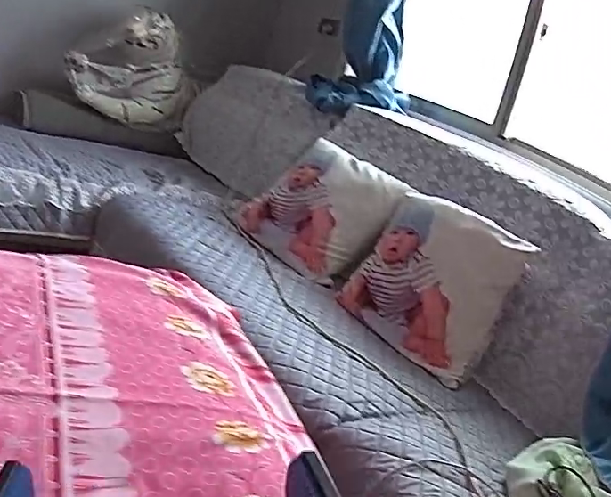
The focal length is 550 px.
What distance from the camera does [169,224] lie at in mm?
1325

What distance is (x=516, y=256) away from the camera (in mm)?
1163

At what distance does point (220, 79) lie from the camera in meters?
2.54

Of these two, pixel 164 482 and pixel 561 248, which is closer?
pixel 164 482

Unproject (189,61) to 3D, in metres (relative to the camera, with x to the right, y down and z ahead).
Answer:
(-0.508, -0.906, 2.481)

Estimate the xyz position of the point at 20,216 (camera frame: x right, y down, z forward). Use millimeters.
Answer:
(-746, -102, 1315)

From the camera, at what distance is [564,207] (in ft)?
4.20

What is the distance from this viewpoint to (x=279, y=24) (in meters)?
2.65

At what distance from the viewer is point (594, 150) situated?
1667 millimetres

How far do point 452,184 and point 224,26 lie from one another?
1581mm

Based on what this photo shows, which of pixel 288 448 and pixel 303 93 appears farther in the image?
pixel 303 93

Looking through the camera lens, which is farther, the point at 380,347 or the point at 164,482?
the point at 380,347

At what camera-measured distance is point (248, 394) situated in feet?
1.62

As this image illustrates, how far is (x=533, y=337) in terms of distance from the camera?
1172 millimetres

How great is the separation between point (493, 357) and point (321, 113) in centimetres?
107.1

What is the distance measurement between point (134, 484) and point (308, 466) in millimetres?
273

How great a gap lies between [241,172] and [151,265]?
877 millimetres

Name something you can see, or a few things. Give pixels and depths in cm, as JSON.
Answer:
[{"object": "grey quilted sofa", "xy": [346, 368], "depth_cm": 95.5}, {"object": "plush tiger", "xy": [127, 71], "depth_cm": 209.2}]
